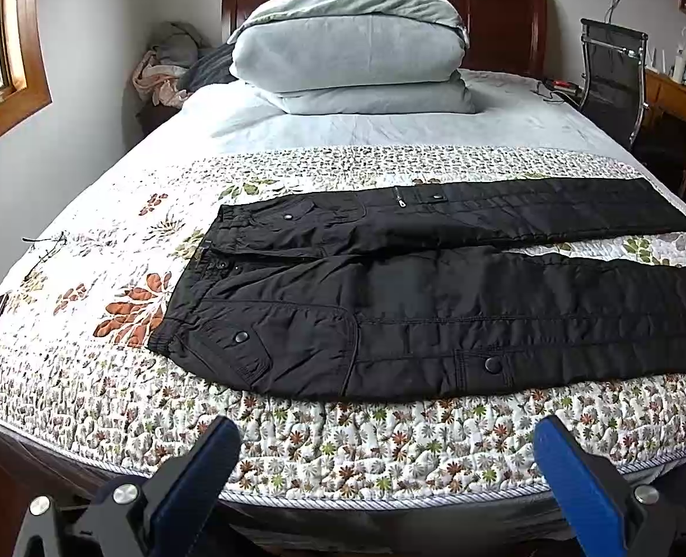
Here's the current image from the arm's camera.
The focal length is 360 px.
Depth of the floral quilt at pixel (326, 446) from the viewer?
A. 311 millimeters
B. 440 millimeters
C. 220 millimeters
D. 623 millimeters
A
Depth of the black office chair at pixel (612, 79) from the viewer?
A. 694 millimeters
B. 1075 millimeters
B
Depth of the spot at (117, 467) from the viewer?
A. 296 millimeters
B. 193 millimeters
A
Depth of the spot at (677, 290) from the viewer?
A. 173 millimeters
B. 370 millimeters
B
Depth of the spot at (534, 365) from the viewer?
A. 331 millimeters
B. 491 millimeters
A
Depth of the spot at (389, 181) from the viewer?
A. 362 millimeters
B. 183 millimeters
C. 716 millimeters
C
